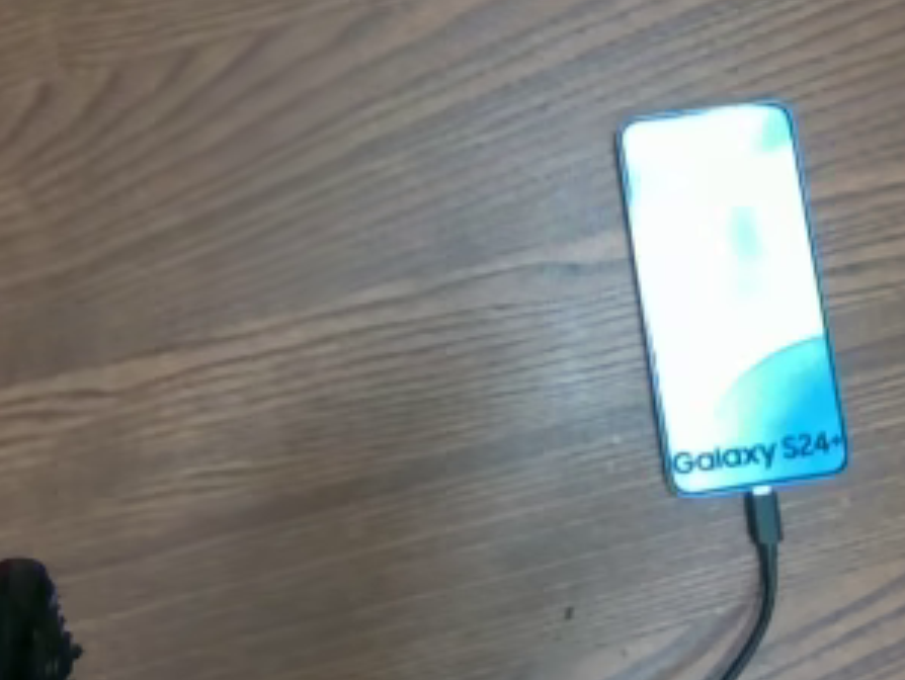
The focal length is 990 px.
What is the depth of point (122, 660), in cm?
38.4
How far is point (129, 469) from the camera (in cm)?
39.4
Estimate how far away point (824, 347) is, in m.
0.41
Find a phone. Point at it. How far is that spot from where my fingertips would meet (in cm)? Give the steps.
Where the fingertips would meet: at (536, 618), depth ≈ 9.5 cm
Phone: at (715, 180), depth ≈ 41.4 cm
Ahead = object depth - fingertip depth = 41.4 - 9.5 = 31.9 cm
Right of the fingertips ≈ 7.1 cm
Down from the fingertips ≈ -7.1 cm
Total distance = sqrt(ahead^2 + right^2 + down^2) = sqrt(31.9^2 + 7.1^2 + (-7.1)^2) = 33.4 cm
